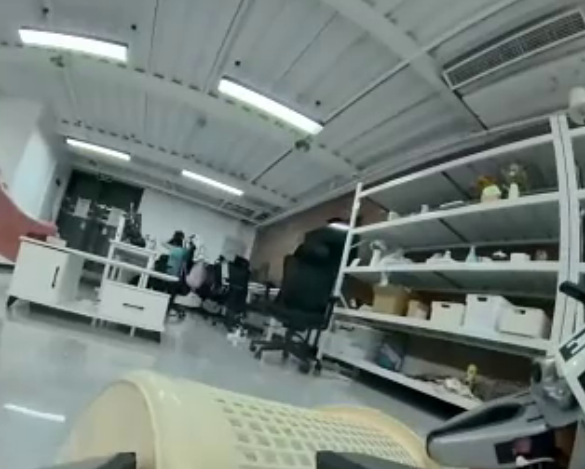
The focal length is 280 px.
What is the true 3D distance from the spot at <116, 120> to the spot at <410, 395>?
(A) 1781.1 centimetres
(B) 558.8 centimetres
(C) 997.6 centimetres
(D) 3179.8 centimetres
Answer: B
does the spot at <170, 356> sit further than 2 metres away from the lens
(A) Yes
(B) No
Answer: B
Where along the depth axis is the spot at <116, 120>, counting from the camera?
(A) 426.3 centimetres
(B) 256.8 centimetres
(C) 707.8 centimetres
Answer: A
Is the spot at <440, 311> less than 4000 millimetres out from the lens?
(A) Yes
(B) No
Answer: A
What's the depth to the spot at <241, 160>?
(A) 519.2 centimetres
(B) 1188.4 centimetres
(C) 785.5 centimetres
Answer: A
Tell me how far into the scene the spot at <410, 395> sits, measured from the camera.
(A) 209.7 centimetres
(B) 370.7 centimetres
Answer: A
